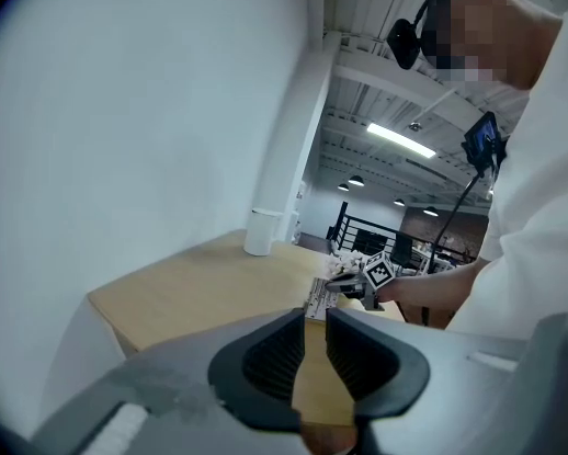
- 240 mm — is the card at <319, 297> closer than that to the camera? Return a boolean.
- false
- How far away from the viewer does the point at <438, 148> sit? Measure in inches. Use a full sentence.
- Along the camera's viewing axis, the point at <438, 148> is 87.1 in out.
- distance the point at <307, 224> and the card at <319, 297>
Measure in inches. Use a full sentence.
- In the real scene, the point at <307, 224> and the card at <319, 297> are separated by 156.3 in, point to point.
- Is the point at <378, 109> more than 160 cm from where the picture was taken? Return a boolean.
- true
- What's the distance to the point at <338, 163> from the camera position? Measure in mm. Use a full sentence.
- The point at <338, 163> lies at roughly 3949 mm from the camera.
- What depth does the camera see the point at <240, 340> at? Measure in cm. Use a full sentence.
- The distance from the camera to the point at <240, 340> is 6.8 cm.
